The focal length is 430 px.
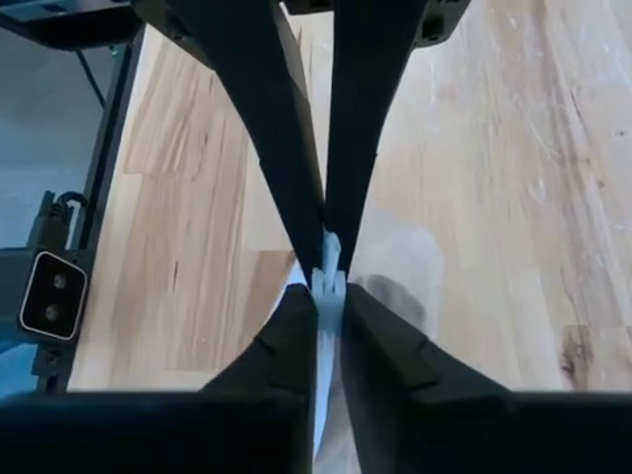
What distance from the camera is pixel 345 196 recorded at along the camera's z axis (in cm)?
10.0

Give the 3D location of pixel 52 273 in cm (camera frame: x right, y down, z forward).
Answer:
(-14.6, 2.0, 22.6)

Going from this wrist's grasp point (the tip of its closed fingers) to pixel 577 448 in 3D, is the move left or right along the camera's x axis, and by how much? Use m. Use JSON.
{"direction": "right", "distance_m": 0.018}

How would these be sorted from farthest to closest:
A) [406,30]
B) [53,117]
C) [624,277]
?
[53,117]
[624,277]
[406,30]

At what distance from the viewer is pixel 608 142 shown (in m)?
0.279

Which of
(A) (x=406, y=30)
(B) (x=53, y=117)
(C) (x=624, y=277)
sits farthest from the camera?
(B) (x=53, y=117)

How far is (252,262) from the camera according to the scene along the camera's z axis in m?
0.263

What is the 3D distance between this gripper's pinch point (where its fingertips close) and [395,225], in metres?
0.166

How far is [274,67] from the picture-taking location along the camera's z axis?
9.0cm

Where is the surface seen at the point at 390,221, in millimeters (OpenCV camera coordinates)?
(45, -9, 268)

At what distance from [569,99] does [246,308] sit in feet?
0.827

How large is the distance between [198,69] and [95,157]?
0.103 metres

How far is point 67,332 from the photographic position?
0.776 ft

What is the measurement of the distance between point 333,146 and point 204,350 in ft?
0.607

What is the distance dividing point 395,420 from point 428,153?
24.1 centimetres

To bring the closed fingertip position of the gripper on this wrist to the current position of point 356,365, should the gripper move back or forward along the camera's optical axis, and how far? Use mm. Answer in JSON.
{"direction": "back", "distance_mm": 22}

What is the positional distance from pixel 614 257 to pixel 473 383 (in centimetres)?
24.0

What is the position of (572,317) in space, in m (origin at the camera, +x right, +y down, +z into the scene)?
(0.139, 0.044, 0.240)

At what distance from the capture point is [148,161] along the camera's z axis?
297 millimetres

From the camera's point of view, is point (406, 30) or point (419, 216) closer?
point (406, 30)

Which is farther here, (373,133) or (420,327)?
(420,327)

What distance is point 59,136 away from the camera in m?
1.234

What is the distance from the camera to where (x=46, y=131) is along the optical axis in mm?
1246

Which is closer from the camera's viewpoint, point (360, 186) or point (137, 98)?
point (360, 186)

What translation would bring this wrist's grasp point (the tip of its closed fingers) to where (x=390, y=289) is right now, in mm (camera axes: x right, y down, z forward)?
(39, 12, 143)

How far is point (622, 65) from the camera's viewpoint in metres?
0.301

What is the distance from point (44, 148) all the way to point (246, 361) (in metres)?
1.434
